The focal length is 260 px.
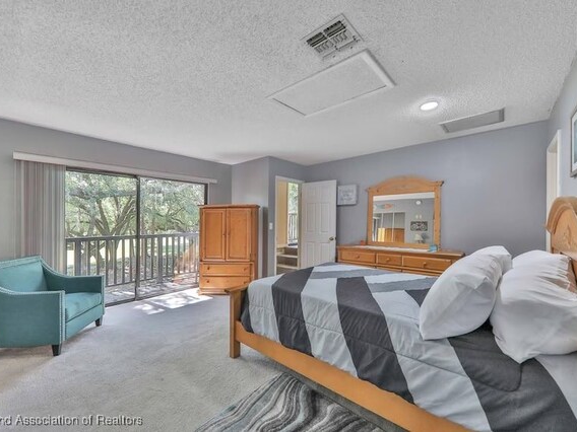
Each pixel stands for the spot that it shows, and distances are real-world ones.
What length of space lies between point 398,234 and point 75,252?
4.85 meters

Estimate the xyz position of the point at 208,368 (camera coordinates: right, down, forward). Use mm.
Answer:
(-658, 1256, 2110)

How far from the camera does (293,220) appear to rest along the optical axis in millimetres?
6676

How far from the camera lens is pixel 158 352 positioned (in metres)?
2.35

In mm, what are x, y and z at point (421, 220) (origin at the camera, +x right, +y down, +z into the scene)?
(1947, 67, 3900)

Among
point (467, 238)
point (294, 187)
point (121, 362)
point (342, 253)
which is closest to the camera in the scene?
point (121, 362)

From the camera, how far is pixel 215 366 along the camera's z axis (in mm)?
2137

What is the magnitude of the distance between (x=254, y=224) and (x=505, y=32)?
348 cm

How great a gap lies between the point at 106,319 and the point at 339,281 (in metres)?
2.86

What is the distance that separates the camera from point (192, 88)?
2167 millimetres

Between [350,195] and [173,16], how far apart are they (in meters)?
3.66

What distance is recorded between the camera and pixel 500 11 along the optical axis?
141 cm

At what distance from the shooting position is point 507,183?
324cm

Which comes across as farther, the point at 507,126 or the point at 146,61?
the point at 507,126

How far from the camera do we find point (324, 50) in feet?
5.55

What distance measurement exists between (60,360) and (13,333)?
475 mm

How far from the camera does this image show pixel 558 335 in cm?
104

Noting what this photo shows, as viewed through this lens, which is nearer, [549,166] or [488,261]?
[488,261]

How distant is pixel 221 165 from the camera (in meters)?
5.05

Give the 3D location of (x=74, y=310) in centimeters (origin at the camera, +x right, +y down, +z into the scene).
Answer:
(-206, 91, 242)

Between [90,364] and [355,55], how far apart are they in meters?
3.15

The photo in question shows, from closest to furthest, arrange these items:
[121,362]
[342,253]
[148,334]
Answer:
1. [121,362]
2. [148,334]
3. [342,253]

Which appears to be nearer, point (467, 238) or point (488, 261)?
point (488, 261)
